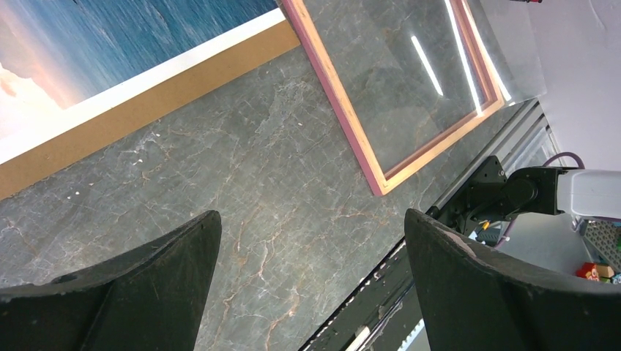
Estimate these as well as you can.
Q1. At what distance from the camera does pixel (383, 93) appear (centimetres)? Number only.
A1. 47.1

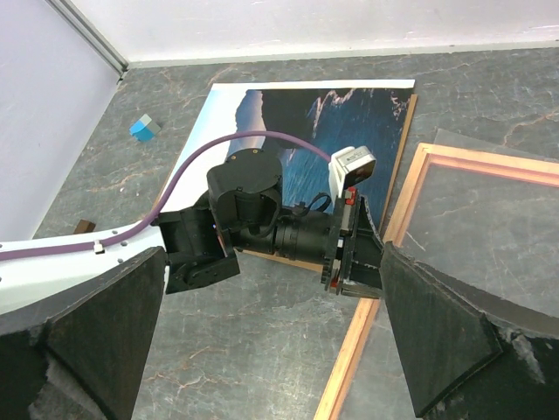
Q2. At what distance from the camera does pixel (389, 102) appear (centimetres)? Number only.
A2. 58.9

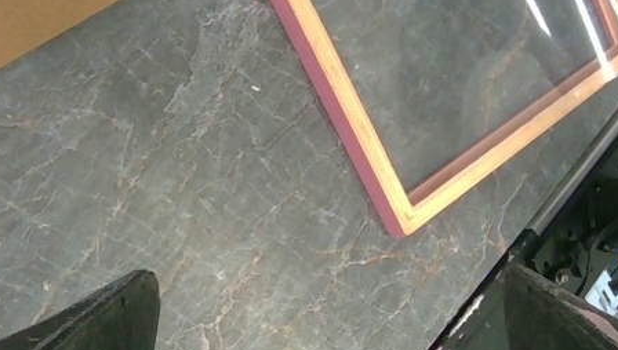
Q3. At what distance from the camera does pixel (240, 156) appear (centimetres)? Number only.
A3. 37.8

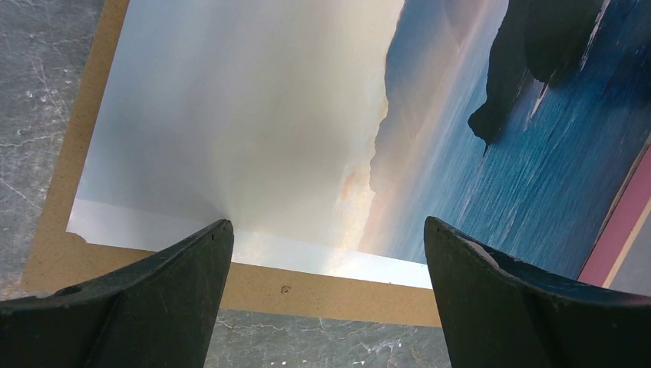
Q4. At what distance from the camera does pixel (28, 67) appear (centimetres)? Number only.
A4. 11.0

